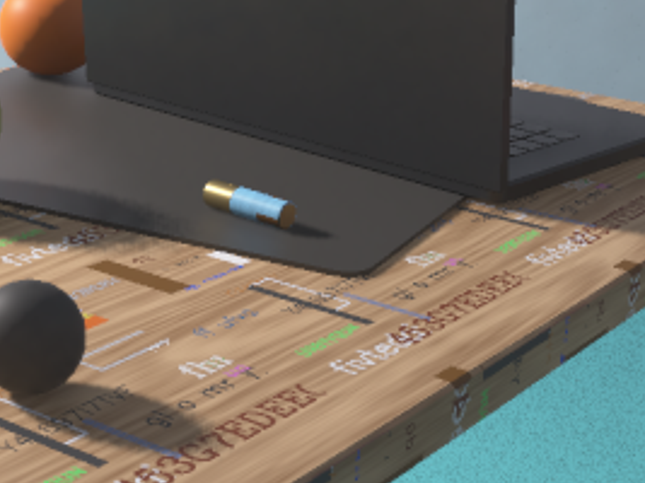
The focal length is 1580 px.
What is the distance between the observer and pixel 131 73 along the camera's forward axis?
100.2cm

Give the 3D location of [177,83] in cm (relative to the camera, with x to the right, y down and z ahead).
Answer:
(-9.0, -9.8, 97.8)

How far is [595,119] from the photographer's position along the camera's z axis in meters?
1.007

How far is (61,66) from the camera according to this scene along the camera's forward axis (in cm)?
105.5

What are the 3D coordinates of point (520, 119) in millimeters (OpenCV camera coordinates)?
(122, -76, 994)

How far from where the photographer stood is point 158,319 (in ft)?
2.196

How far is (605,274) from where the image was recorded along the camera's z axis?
0.772 metres

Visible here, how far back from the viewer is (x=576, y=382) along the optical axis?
114.47 inches

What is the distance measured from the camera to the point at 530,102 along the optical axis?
1.040 m

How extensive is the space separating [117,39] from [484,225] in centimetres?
29.8

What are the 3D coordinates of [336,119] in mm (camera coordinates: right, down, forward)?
(8, -70, 905)

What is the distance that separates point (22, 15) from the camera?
1039mm

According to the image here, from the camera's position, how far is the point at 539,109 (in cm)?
102.2
